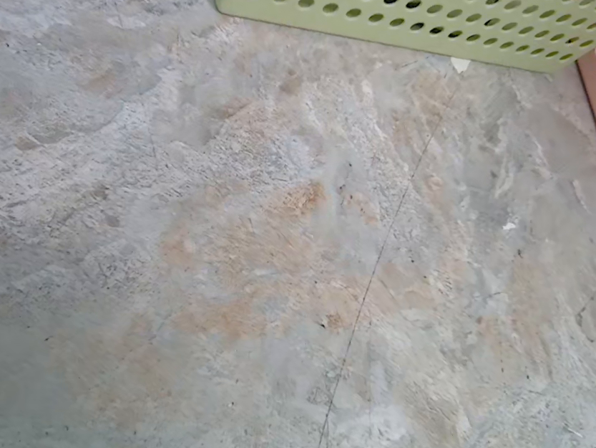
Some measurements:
(1) At what distance from the camera does the point at (43,292) appear? Report lengths in cm.
Solution: Around 18.8 centimetres.
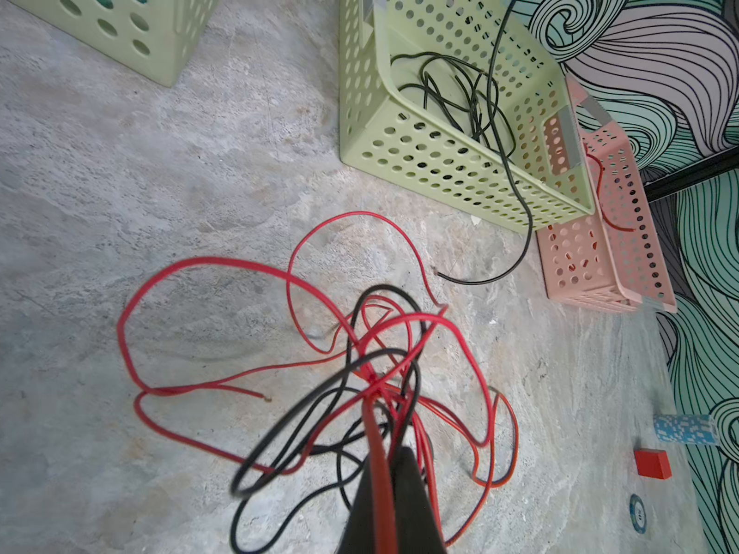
(2) At what distance from the camera does the point at (577,398) appear? Report lengths in cm.
Solution: Around 36.4 centimetres.
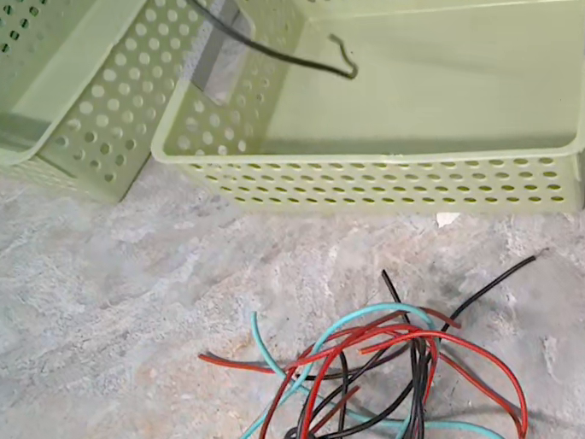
(3) At what distance from the camera does the point at (407,22) appear? Report lengths in cm.
Solution: Around 51.1 centimetres.
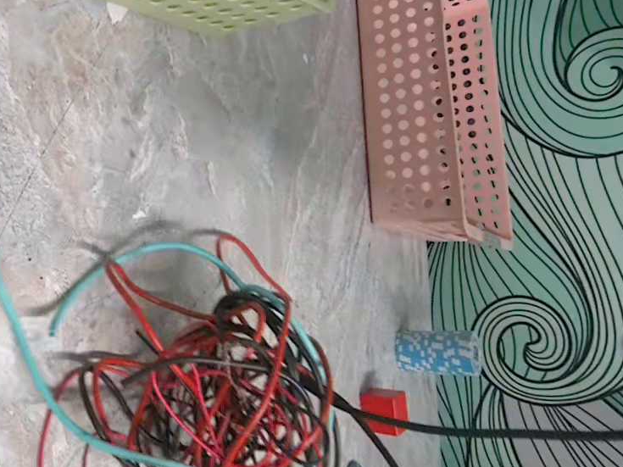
(4) At what distance from the camera does the point at (193,156) appear? Report lengths in cm.
Solution: Around 36.2 centimetres.
